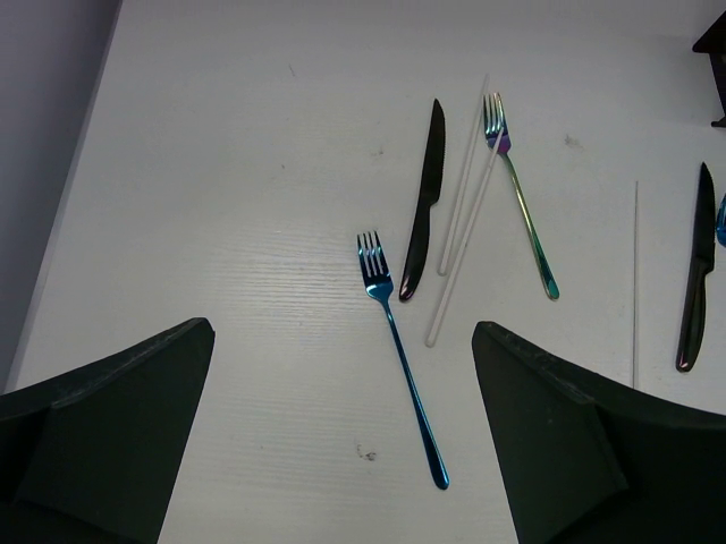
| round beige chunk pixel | round beige chunk not visible |
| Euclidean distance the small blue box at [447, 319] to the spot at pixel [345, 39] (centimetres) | not in this picture |
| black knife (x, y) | [422, 204] |
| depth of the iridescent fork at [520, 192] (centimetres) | 41.7 |
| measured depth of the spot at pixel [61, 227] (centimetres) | 39.3 |
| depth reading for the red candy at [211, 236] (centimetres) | not in this picture |
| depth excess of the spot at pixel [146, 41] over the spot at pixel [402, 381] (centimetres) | 9.8 |
